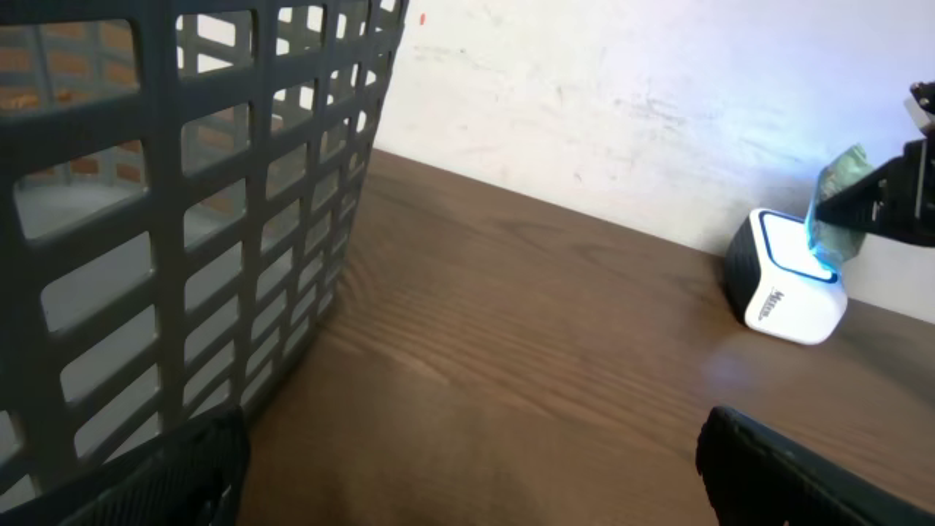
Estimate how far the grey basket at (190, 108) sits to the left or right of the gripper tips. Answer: Roughly 6.3cm left for the grey basket at (190, 108).
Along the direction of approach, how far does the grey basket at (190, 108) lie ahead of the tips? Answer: About 4.1cm along the axis.
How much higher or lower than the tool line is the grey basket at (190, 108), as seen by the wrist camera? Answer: Approximately 5.7cm up.
